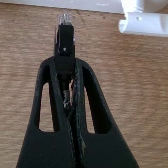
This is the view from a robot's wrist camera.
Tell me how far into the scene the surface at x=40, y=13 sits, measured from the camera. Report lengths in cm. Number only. 17.5
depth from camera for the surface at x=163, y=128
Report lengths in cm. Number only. 17.7
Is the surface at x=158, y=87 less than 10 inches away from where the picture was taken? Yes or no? Yes.
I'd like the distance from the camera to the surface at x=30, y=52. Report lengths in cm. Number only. 16.6
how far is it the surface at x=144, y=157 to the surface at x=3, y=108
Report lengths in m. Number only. 0.107
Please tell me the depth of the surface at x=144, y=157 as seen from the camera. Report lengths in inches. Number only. 6.6
